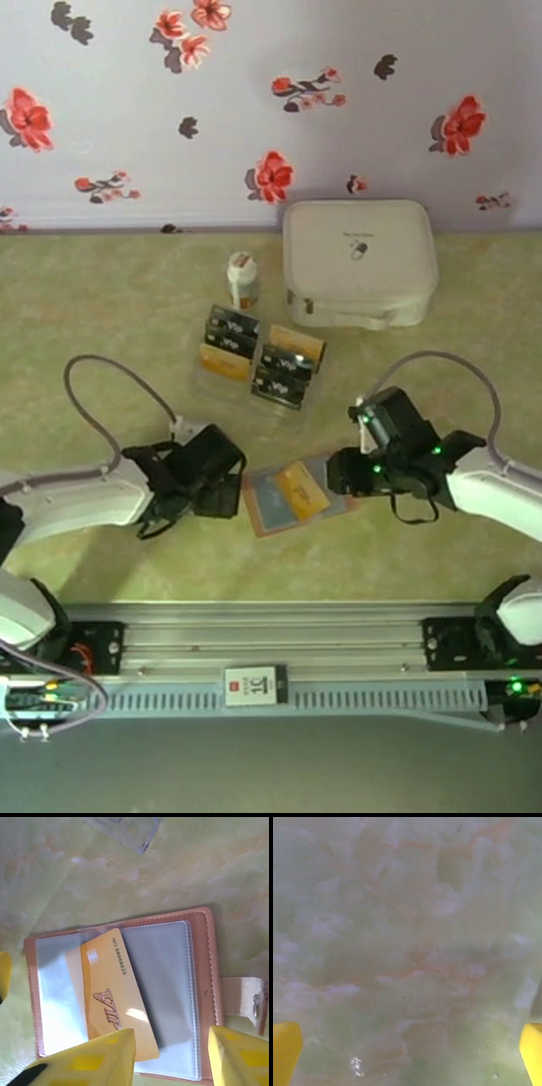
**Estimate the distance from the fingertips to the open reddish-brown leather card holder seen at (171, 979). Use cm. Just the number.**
4.5

